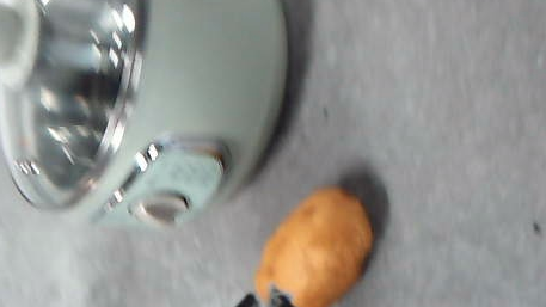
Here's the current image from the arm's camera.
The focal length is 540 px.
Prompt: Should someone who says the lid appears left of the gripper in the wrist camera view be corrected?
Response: No.

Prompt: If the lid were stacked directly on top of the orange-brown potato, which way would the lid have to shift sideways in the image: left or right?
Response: Right.

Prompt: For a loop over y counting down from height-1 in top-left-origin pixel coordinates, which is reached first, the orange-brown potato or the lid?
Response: The orange-brown potato.

